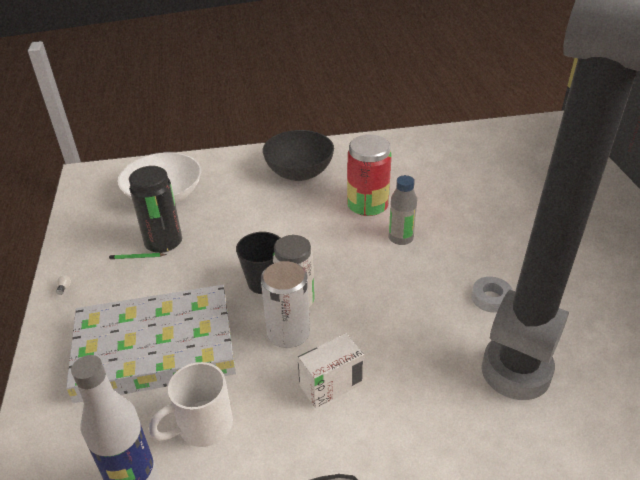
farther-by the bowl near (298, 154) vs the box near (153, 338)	41.3 centimetres
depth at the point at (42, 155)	267.5 centimetres
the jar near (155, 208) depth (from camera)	104.7 centimetres
